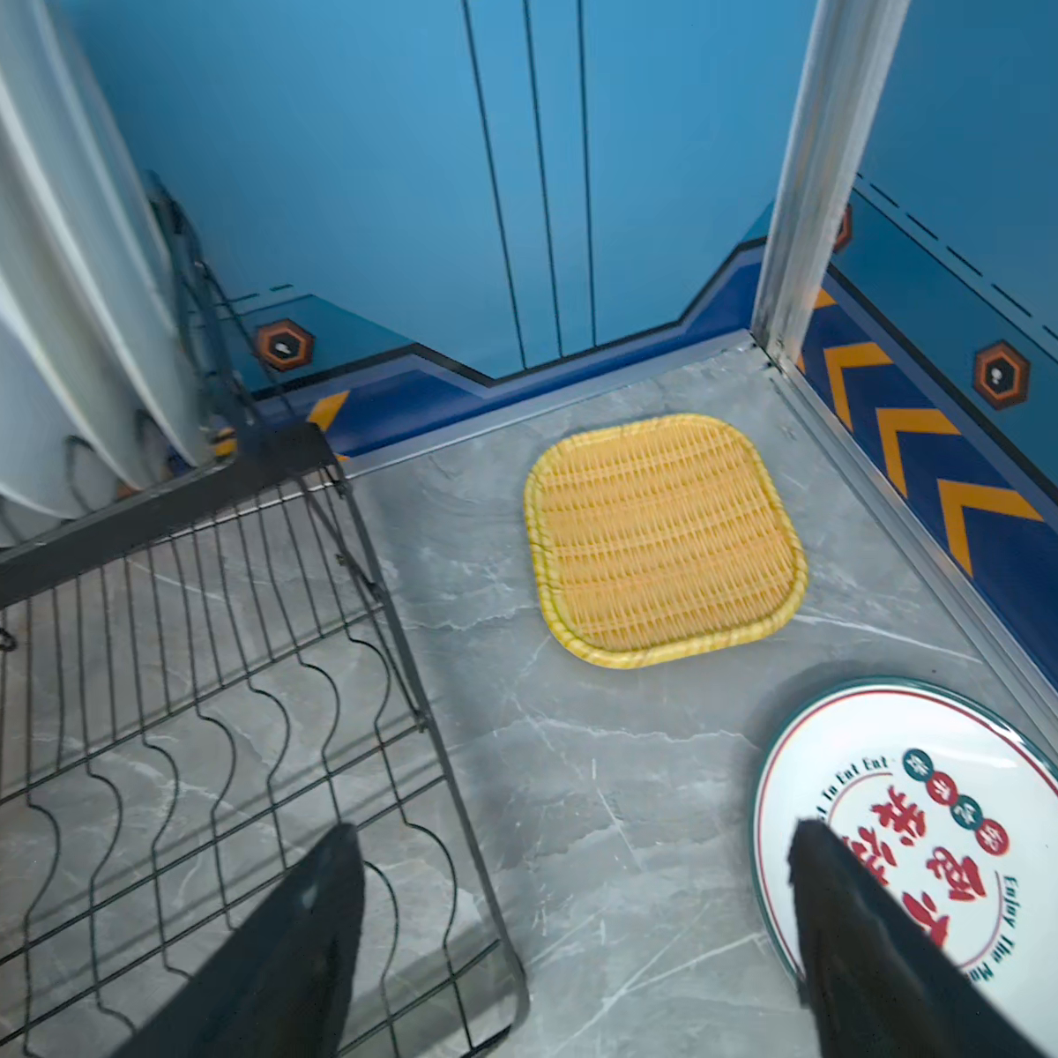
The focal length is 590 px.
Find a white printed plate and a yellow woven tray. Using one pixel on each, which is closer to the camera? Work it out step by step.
White printed plate: at (971, 853), depth: about 35.4 cm
Yellow woven tray: at (666, 540), depth: about 47.7 cm
Compare the depths: 35.4 < 47.7
Answer: white printed plate
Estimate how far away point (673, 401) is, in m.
0.564
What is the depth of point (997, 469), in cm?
43.9
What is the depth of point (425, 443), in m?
0.554
